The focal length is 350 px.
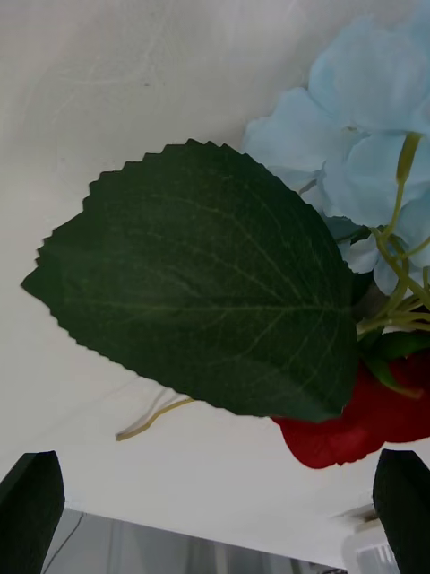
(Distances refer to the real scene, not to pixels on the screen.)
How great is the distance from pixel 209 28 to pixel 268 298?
0.281 ft

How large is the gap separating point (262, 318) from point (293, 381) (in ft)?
0.064

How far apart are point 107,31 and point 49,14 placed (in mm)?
17

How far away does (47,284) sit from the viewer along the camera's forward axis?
9.1cm

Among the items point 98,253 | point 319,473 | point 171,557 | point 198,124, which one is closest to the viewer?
point 98,253

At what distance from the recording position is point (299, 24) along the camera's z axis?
11.0 centimetres

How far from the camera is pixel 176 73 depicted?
0.115 meters

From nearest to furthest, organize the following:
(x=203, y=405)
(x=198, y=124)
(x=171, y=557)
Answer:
(x=198, y=124), (x=203, y=405), (x=171, y=557)

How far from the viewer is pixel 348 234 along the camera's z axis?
0.145m

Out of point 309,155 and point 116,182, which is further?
point 309,155

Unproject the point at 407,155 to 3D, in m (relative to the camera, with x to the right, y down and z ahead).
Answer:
(0.054, -0.036, 0.096)

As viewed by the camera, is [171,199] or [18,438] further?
[18,438]

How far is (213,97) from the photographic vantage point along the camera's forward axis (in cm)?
12.1

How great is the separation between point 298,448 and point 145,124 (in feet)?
0.505

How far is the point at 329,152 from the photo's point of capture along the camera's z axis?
0.427 feet

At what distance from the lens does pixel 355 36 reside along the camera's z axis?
0.107 metres

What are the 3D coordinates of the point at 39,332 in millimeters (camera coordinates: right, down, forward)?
(-92, 24, 188)

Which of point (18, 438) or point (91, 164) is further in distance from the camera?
point (18, 438)

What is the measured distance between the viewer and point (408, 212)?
11.2 cm

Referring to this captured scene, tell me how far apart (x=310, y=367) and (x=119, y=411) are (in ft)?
0.608

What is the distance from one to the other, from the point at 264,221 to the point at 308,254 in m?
0.018

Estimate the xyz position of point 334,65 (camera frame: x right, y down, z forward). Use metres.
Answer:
(0.039, -0.070, 0.109)

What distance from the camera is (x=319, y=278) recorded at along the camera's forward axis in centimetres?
10.8
